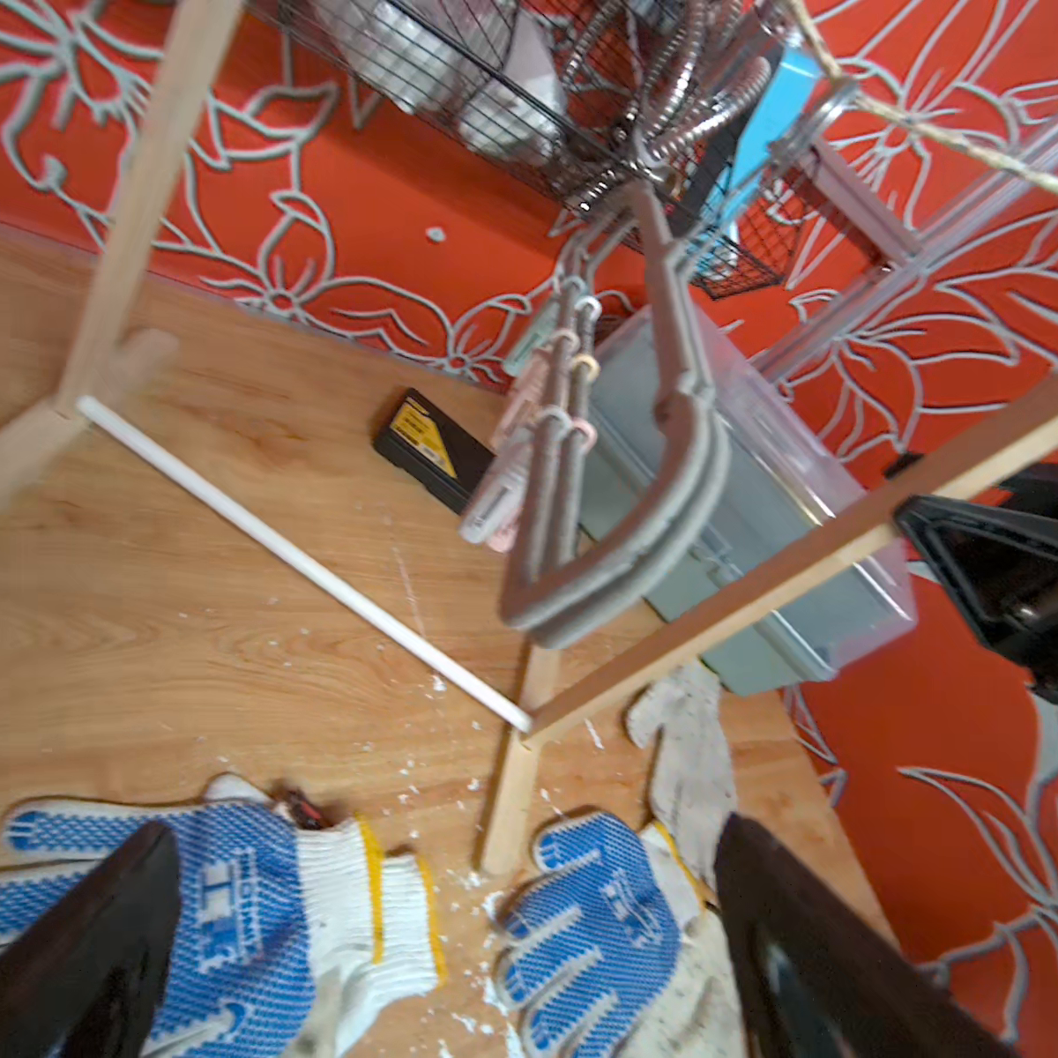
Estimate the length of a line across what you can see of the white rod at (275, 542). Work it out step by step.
Physical size: about 41.7 cm
Endpoints: (79, 399), (529, 727)
Size in the image = sqrt((529 - 79)^2 + (727 - 399)^2) = 557 px
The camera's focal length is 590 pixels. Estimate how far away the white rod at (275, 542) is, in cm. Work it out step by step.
Depth = focal length * physical size / size in the image = 590 * 41.7 / 557 = 44.2 cm
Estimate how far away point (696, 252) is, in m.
0.497
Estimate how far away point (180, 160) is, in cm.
28.3
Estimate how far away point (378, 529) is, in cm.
53.9
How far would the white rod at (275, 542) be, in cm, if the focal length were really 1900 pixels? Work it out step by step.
Depth = focal length * physical size / size in the image = 1900 * 41.7 / 557 = 142.2 cm
